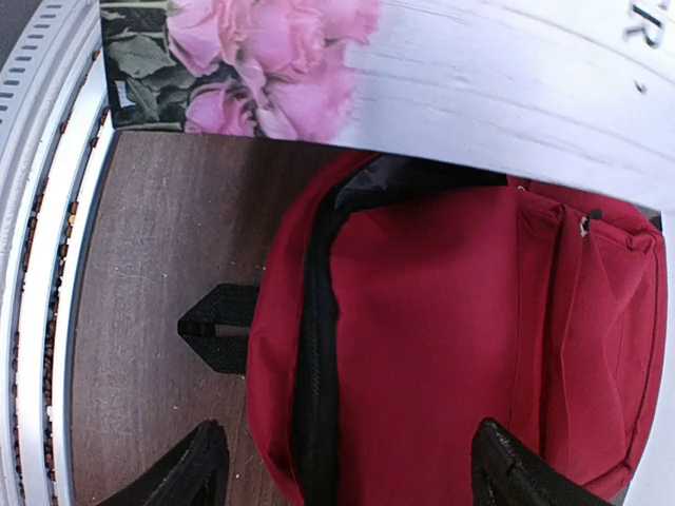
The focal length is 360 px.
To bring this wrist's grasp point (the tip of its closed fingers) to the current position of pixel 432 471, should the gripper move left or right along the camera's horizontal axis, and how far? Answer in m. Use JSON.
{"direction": "right", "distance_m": 0.046}

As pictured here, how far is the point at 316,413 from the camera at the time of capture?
0.175 m

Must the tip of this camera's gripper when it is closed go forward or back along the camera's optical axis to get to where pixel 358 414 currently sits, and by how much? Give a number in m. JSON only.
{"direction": "forward", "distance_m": 0.085}

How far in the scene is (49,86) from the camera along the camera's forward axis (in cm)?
18.2

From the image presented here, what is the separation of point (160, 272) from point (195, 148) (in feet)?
0.278

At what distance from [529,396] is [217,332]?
0.690ft

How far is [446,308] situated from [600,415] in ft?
0.605

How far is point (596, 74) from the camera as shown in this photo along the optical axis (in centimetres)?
7.7

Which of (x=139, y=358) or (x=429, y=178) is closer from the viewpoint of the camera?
(x=139, y=358)

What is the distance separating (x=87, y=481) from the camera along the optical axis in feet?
0.547

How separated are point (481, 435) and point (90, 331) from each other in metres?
0.222

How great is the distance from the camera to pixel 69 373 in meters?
0.175

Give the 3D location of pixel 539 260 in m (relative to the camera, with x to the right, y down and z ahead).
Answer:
(0.140, 0.007, 0.229)

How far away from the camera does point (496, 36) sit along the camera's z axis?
7.5 centimetres

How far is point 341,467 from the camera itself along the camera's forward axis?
0.572 ft

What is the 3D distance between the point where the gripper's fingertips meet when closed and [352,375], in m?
0.090

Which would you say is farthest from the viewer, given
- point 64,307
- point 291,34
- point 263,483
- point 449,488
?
point 263,483

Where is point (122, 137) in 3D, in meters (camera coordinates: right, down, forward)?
(-0.149, -0.077, 0.202)

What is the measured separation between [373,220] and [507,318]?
0.345 ft

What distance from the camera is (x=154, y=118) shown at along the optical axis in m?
0.093

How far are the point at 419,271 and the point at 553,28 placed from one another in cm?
13.8

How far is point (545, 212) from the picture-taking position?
23.3 cm

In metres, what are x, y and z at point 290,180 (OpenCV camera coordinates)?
(-0.035, -0.047, 0.237)

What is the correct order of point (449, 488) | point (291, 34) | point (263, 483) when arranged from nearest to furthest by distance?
point (291, 34) → point (449, 488) → point (263, 483)

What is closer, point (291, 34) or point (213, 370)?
point (291, 34)

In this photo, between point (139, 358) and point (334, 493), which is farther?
point (139, 358)

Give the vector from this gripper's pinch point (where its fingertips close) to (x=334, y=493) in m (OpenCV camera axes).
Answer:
(-0.006, 0.083, 0.079)
